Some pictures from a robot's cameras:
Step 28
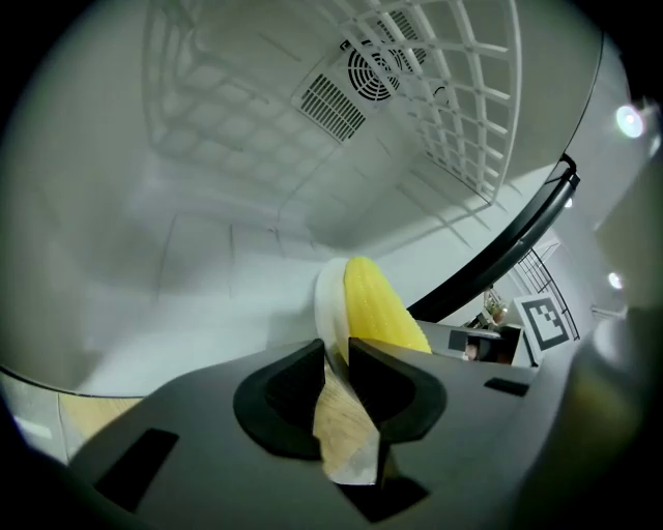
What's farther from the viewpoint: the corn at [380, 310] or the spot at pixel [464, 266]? The spot at pixel [464, 266]
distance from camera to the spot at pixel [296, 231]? ~25.2 cm
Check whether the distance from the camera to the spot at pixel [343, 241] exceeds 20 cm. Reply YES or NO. YES
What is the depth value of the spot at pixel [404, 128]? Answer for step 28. ~19.6 cm
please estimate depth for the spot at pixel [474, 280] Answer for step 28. ~19.9 cm
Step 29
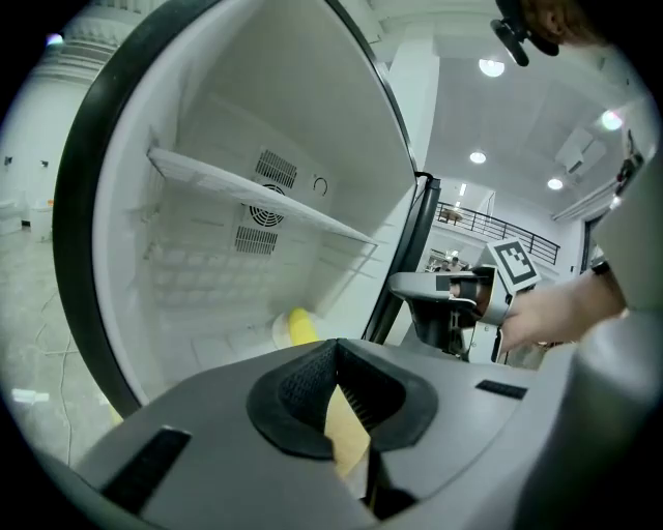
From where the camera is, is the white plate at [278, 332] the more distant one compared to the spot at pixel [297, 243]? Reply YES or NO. NO
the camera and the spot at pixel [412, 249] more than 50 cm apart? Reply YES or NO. NO
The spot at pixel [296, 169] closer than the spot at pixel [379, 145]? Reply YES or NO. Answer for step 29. NO
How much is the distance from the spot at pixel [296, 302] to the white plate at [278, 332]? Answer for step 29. ~13.2 cm
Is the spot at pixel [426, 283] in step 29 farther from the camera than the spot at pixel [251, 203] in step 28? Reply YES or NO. NO
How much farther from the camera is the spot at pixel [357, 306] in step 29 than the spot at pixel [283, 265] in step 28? 17.6 cm
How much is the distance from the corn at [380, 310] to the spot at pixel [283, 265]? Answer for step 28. ~12.4 cm
